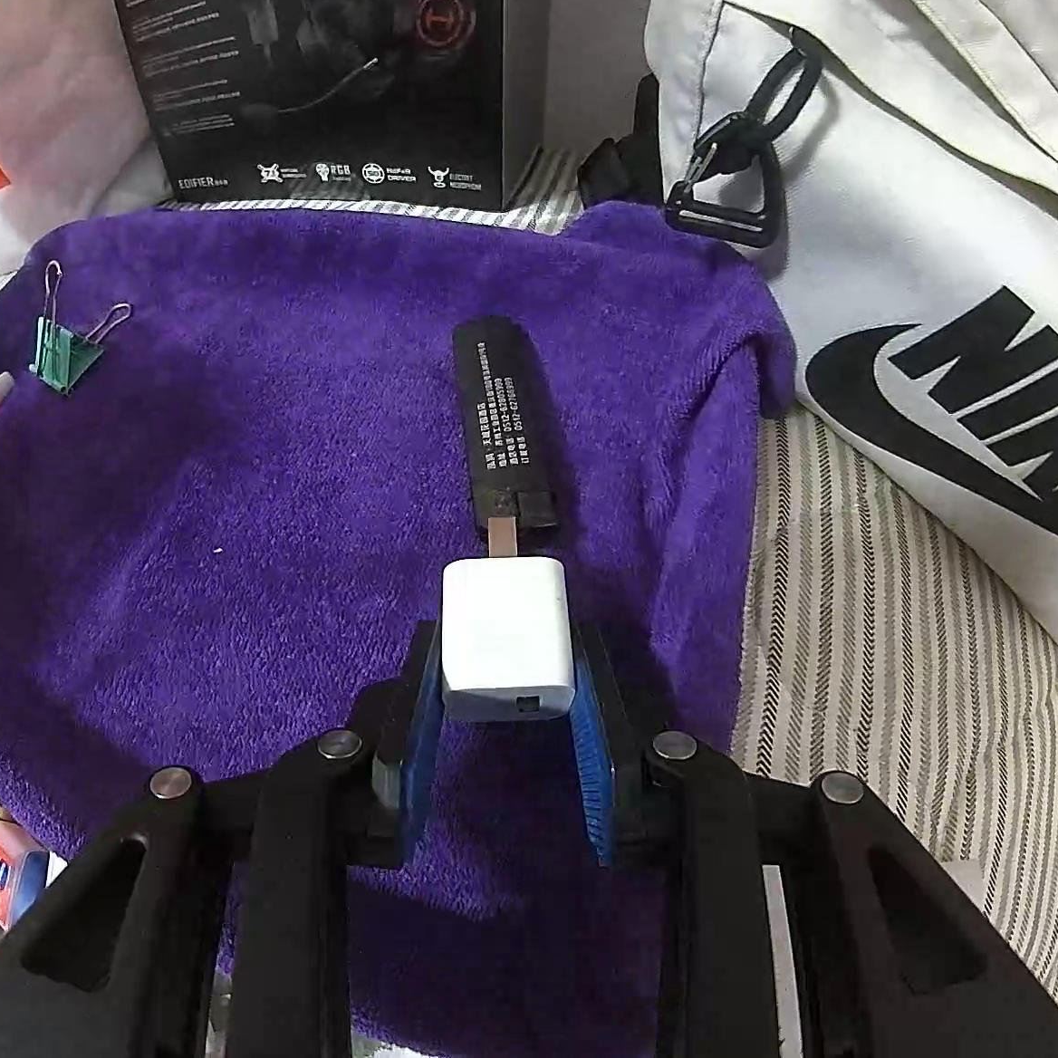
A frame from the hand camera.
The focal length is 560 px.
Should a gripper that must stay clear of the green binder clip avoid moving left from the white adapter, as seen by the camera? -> yes
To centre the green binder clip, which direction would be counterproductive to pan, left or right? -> right
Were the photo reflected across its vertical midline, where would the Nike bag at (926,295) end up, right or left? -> left
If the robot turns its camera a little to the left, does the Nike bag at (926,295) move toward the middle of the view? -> no
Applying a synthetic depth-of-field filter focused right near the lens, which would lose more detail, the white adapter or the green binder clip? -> the green binder clip
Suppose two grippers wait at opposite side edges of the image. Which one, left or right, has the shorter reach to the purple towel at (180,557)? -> left
